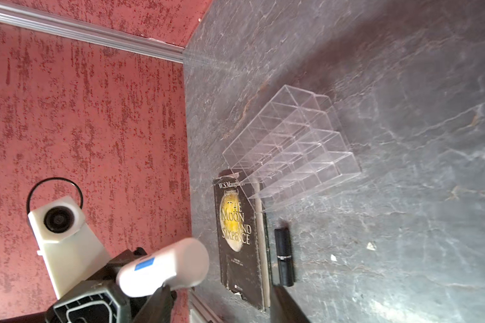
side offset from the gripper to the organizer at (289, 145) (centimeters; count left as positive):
-10
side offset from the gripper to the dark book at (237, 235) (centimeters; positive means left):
-4
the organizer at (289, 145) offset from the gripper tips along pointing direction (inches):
9
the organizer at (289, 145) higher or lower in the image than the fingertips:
higher
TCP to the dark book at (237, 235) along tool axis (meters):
0.25
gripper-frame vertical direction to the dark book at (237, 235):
down
